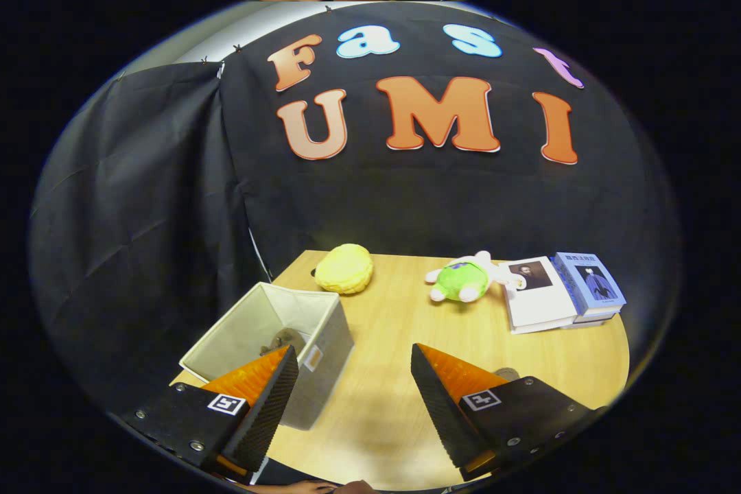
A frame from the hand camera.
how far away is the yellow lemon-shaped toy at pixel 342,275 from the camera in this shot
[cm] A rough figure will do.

I'd say 57 centimeters.

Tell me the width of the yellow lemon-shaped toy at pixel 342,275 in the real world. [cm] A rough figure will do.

Somewhere near 15 centimeters.

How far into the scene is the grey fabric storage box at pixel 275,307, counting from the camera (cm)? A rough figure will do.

Roughly 47 centimeters from the viewpoint.

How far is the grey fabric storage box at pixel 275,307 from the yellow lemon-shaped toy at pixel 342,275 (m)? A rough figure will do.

Somewhere around 0.19 meters.

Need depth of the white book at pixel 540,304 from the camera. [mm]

Maybe 359 millimeters.

